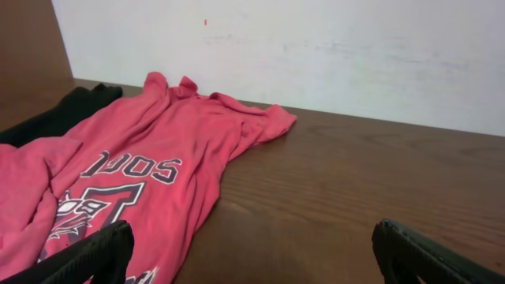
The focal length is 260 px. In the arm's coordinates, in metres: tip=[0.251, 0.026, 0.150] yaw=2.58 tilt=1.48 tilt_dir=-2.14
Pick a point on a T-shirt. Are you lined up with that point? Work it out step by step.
T-shirt: pixel (162, 139)
Where the gripper would land, going straight down: below the image
Offset right in the image ≈ -0.128 m
Offset up in the image ≈ 0.276 m
Image right, in the arm's axes = (cos(yaw), sin(yaw)) = (cos(2.58), sin(2.58)) = (-0.846, 0.533)
Image up, in the arm's axes = (-sin(yaw), cos(yaw)) = (-0.533, -0.846)
Move = offset right × image right + offset up × image up = -0.128 × (-0.846, 0.533) + 0.276 × (-0.533, -0.846) = (-0.039, -0.302) m
Goal = tip + move = (0.251, 0.026) + (-0.039, -0.302) = (0.212, -0.276) m
Distance to move = √((-0.039)² + (-0.302)²) = 0.305 m
Lined up (within 0.02 m)? 0.305 ≥ 0.02, so no
